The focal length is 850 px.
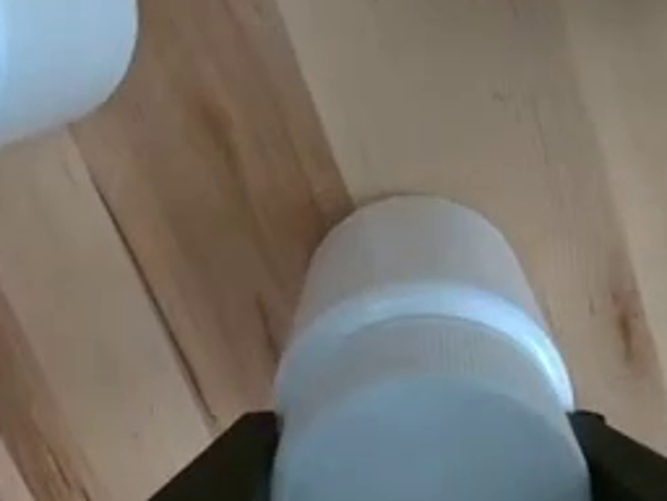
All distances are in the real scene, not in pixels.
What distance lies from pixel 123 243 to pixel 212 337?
0.97 inches

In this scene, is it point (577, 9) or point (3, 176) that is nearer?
point (577, 9)

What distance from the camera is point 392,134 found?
150mm

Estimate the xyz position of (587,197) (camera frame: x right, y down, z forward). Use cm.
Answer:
(4.4, -0.9, 14.8)

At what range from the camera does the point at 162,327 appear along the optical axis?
165 millimetres

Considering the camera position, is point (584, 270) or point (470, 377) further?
point (584, 270)

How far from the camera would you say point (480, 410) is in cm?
8.7

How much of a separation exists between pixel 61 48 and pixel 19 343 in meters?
0.074

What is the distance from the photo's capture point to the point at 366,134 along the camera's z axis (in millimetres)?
150

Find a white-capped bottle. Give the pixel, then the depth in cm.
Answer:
(423, 465), 8.9 cm

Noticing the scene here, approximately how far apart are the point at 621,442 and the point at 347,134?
76 mm

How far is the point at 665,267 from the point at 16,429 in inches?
5.22

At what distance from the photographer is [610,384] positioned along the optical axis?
6.22 inches

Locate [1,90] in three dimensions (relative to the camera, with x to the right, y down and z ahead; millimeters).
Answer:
(-40, -19, 105)

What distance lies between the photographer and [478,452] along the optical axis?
8.8 cm

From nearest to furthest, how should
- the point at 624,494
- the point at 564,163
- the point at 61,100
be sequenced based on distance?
the point at 624,494 → the point at 61,100 → the point at 564,163

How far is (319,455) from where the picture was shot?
3.50 inches

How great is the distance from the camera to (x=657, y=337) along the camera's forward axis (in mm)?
154
